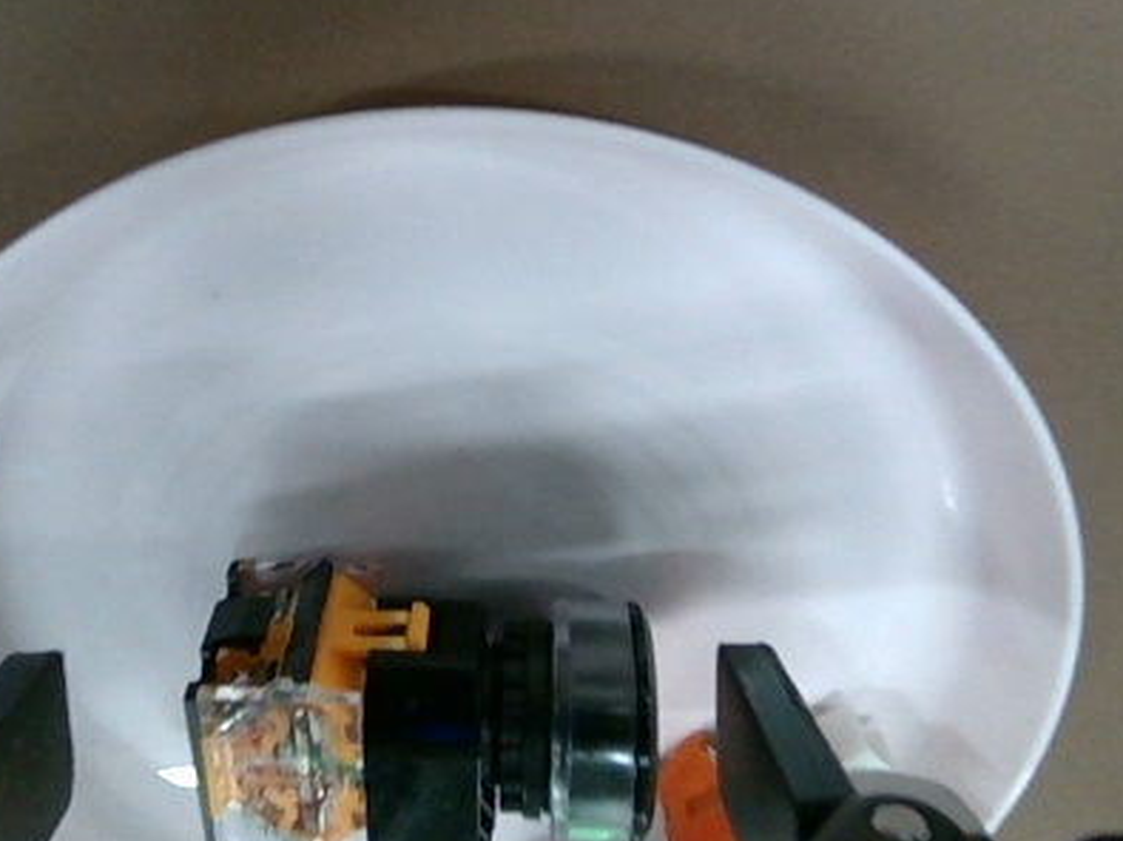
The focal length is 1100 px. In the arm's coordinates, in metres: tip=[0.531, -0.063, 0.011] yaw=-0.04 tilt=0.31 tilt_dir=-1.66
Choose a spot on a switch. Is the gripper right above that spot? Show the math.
Switch: at (376, 717)
Where the gripper would land: (391, 665)
Error right in the picture ≈ -0.001 m
Error up in the picture ≈ -0.002 m
Picture right, in the arm's axes = (cos(yaw), sin(yaw)) = (cos(-0.04), sin(-0.04)) = (0.999, -0.040)
Picture up, in the arm's axes = (-sin(yaw), cos(yaw)) = (0.040, 0.999)
Move = error right × picture right + error up × picture up = -0.001 × (0.999, -0.040) + (-0.002) × (0.040, 0.999) = (-0.001, -0.002) m
Target = tip + move = (0.531, -0.063) + (-0.001, -0.002) = (0.530, -0.065) m
Distance to move = √((-0.001)² + (-0.002)²) = 0.002 m
Lined up (within 0.02 m)? 0.002 < 0.02, so yes
